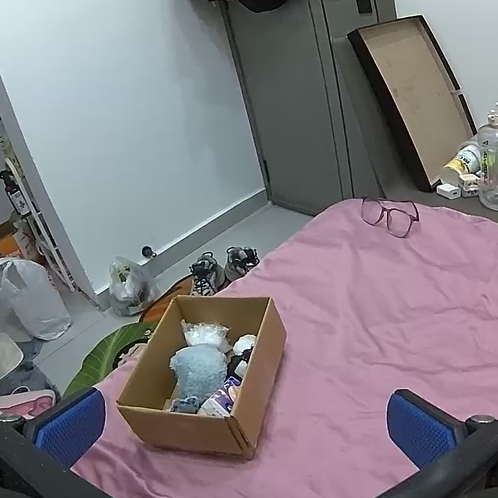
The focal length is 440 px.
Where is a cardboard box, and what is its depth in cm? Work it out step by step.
Position in the image: (249, 309)
Edge pixels: (142, 352), (272, 388)
Size in the image = sqrt((272 - 142)**2 + (388 - 352)**2) = 135 px
Real size ~ 17.9 cm
Distance from the camera = focal length * real size / size in the image = 440 * 17.9 / 135 = 58.3 cm
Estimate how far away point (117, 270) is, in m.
1.54
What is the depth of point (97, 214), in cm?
155.0
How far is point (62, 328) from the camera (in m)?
1.60
